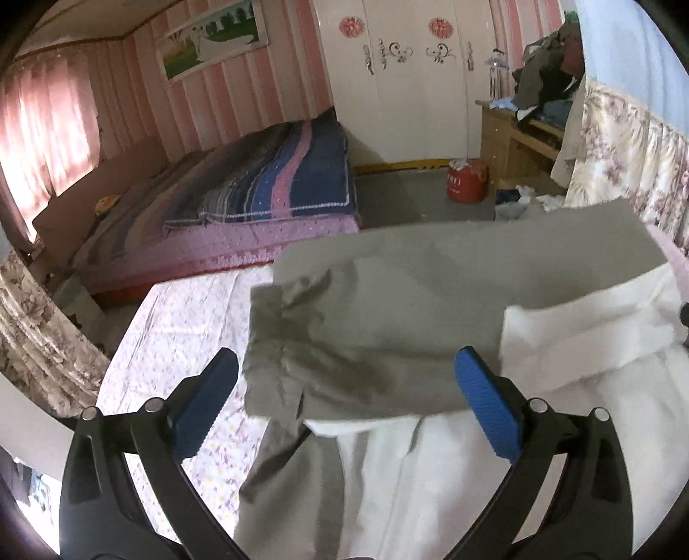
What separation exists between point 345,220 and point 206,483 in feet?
3.296

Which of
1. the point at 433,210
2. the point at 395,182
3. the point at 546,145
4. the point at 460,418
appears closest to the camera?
the point at 460,418

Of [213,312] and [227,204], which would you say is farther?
[227,204]

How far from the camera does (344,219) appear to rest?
1061 millimetres

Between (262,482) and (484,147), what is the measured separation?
211.1 centimetres

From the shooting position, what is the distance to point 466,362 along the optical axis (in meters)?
0.096

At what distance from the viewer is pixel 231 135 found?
8.221 ft

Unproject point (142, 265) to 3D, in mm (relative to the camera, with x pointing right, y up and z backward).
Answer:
(-1130, 61, -1177)

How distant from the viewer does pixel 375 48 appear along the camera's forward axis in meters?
1.552

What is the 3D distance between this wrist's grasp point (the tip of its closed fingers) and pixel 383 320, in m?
0.070

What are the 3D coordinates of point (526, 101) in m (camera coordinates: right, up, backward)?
(0.999, 0.967, -0.968)

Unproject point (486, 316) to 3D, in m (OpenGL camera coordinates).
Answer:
(0.108, -0.031, -0.181)

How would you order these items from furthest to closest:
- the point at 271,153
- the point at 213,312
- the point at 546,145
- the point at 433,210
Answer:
the point at 433,210, the point at 271,153, the point at 546,145, the point at 213,312

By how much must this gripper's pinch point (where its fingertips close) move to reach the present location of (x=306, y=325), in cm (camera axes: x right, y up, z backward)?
(-2.8, -0.2, -6.4)

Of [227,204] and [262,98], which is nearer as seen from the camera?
[227,204]

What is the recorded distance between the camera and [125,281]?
1.243 metres

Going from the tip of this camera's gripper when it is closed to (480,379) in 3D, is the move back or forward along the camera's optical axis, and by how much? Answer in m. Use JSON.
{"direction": "back", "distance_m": 0.048}

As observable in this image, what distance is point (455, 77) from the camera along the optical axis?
5.489ft

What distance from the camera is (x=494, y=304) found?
187mm

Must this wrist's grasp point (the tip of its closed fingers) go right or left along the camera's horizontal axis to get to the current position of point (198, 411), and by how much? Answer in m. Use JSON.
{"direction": "left", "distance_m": 0.047}

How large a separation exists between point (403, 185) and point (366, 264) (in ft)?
6.586

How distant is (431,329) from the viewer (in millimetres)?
183

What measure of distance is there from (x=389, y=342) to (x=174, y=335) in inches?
9.87

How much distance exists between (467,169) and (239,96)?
2382mm

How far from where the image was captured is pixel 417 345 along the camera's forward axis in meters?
0.177

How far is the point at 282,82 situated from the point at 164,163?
169.2cm

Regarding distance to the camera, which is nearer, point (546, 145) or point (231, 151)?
point (546, 145)
